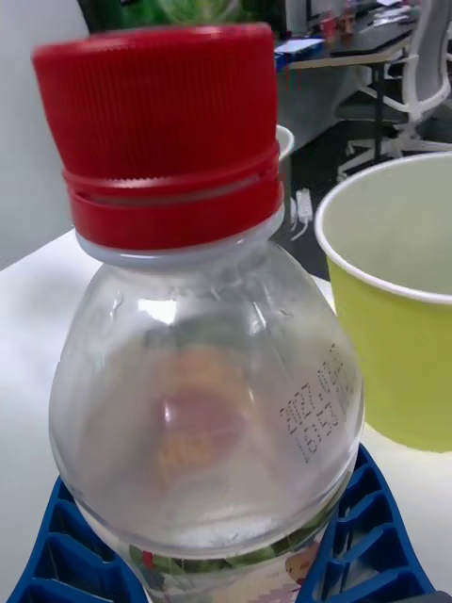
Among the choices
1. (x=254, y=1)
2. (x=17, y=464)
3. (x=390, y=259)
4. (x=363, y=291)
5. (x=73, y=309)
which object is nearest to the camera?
(x=363, y=291)

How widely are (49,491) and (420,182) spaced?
0.53 metres

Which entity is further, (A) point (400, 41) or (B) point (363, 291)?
(A) point (400, 41)

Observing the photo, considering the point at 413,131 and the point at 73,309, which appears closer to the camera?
the point at 73,309

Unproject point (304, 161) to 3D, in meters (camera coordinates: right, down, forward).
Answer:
(0.600, -1.041, 2.685)

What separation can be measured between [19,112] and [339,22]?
1.71 meters

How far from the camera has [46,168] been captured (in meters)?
1.64

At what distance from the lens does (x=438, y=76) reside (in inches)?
75.21

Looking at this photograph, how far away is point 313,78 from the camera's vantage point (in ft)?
8.66

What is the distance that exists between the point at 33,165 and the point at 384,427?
1.73m

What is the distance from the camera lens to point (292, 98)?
256.1 centimetres

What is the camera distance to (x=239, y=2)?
2054mm

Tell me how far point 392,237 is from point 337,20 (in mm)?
2208

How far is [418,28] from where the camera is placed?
174.0 centimetres

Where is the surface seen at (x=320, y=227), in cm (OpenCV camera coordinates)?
(8.0, -6.3, 30.2)

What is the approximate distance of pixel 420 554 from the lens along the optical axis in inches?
12.30

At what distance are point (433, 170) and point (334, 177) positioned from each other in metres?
2.22

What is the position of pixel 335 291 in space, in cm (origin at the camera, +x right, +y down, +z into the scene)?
(9.4, -1.1, 30.8)

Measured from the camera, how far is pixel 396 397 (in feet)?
1.08

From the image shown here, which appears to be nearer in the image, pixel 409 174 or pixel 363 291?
pixel 363 291

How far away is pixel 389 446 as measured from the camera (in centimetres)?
38.7

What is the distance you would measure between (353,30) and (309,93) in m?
0.65

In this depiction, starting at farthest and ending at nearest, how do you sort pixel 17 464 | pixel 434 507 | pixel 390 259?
pixel 17 464 → pixel 390 259 → pixel 434 507
